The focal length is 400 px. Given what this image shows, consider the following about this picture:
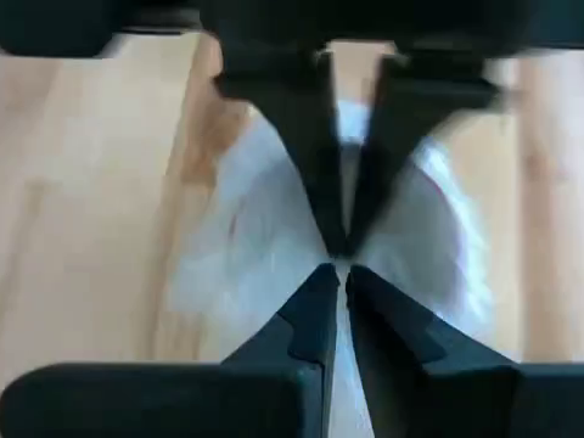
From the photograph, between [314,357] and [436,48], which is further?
[436,48]

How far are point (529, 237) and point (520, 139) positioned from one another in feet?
0.200

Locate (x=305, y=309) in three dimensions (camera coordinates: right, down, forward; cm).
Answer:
(0.3, 1.8, 7.7)

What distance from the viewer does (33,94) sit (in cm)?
25.4

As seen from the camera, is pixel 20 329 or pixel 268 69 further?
pixel 20 329

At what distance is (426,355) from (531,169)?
0.697 feet

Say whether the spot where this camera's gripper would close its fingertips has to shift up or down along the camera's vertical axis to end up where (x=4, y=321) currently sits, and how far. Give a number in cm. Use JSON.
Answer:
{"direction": "down", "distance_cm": 3.8}

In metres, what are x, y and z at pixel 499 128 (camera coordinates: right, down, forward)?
(0.128, -0.056, 0.235)

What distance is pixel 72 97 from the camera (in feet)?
0.831

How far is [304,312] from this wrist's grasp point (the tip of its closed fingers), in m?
0.036

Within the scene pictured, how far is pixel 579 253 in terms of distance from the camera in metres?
0.215

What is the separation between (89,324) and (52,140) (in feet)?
0.368

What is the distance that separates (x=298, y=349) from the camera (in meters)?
0.062

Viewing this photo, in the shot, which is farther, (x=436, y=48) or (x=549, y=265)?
(x=549, y=265)

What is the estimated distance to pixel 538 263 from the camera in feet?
0.706

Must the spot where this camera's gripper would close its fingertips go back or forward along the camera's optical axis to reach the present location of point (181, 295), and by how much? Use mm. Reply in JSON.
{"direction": "forward", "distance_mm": 113}

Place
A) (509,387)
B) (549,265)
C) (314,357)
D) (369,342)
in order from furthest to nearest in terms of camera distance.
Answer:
(549,265)
(369,342)
(314,357)
(509,387)

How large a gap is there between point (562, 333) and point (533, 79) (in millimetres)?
159

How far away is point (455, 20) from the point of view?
0.079 meters

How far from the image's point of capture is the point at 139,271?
22.7 cm

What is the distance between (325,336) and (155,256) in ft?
0.595

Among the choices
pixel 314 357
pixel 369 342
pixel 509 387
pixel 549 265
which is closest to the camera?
pixel 509 387

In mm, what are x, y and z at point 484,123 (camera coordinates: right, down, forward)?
(120, -59, 237)

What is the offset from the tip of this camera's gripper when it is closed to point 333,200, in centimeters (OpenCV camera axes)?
(-0.3, -2.5, 2.5)

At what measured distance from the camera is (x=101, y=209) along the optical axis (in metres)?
0.234

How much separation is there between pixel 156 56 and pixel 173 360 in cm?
19.0

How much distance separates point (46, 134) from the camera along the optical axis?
24.6 cm
